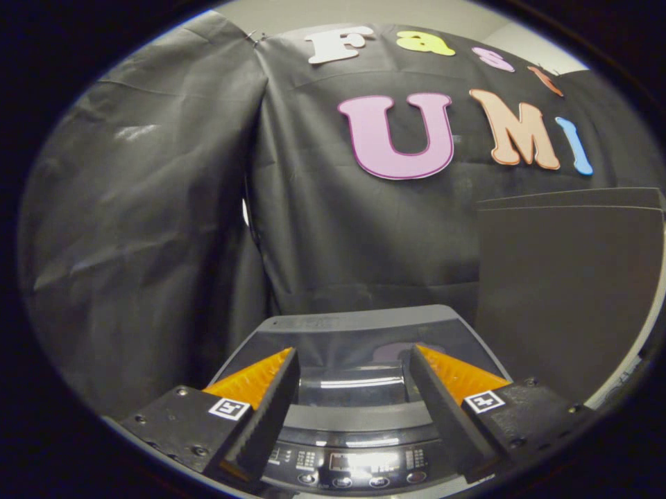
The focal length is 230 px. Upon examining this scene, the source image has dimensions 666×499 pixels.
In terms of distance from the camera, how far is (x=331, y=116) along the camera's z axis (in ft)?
1.615

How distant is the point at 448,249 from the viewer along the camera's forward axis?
0.506 meters

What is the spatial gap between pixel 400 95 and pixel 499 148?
11.89 inches

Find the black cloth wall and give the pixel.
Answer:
(141,243)

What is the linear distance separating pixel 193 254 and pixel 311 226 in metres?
0.292

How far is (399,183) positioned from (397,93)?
0.976 feet

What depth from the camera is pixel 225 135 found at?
38.8cm

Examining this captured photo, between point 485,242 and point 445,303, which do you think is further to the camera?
point 445,303

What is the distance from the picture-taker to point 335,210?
0.536 m

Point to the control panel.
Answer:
(356, 466)

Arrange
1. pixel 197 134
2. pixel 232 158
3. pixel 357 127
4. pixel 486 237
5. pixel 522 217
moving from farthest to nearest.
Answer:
pixel 357 127, pixel 232 158, pixel 197 134, pixel 486 237, pixel 522 217

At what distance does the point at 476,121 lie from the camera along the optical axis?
1.347 ft

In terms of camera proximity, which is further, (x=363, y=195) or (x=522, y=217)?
(x=363, y=195)

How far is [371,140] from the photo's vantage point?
1.592ft

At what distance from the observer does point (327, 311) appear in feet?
1.906

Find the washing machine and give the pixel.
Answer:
[356,416]

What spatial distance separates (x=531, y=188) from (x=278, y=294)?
0.767 m

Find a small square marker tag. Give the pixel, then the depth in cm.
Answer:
(229,407), 5.9 cm

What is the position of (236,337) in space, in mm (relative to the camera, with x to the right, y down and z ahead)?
(-200, 200, 398)

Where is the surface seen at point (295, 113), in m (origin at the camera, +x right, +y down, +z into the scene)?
(-0.114, -0.422, 0.505)

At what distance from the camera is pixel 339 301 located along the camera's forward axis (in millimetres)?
574
